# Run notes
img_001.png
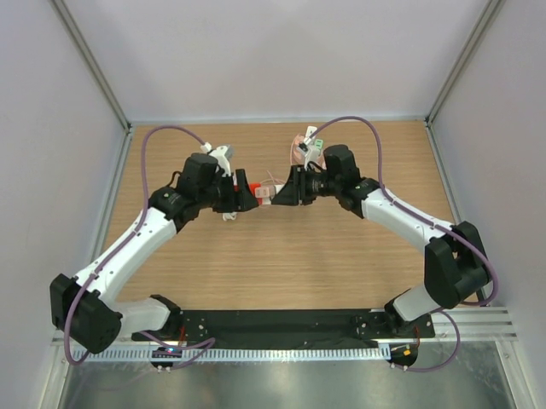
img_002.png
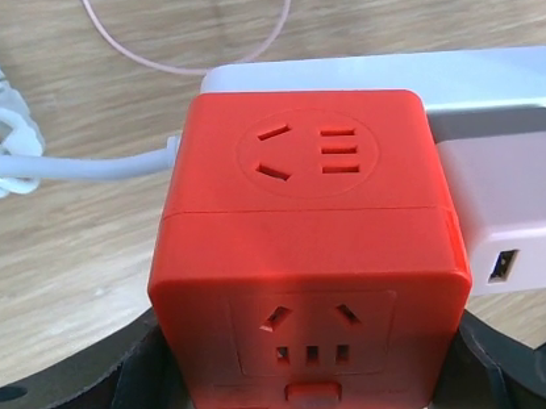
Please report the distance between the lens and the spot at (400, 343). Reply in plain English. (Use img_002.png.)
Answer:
It's 102mm away.
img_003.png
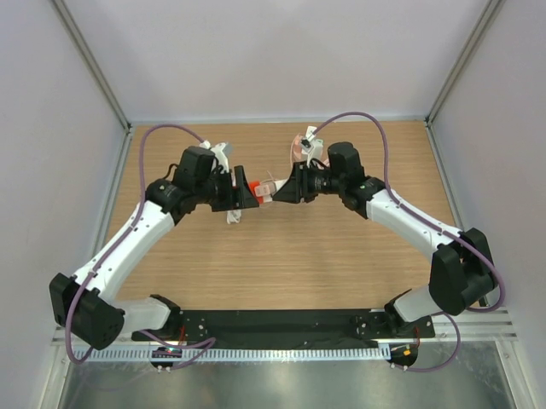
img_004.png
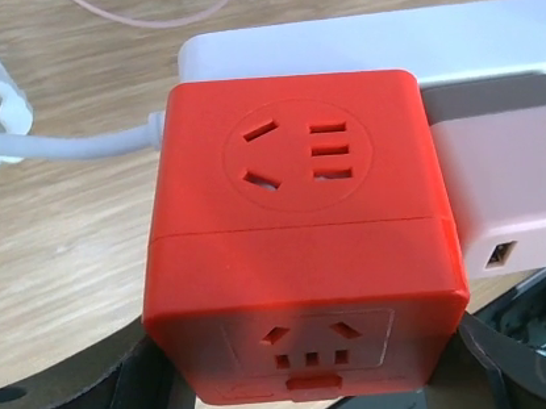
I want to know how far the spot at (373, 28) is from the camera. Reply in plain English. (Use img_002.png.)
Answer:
Roughly 375mm from the viewpoint.
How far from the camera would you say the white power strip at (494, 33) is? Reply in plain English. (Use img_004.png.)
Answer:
It's roughly 136mm from the lens.
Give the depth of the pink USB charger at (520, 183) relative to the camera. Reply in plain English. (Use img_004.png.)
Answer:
I'd say 112mm.
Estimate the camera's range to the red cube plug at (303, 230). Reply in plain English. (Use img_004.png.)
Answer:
Maybe 97mm.
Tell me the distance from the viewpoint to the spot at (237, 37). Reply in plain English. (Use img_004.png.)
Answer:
Looks like 140mm.
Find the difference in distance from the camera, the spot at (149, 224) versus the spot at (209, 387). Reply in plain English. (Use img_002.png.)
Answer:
It's 207mm deeper.
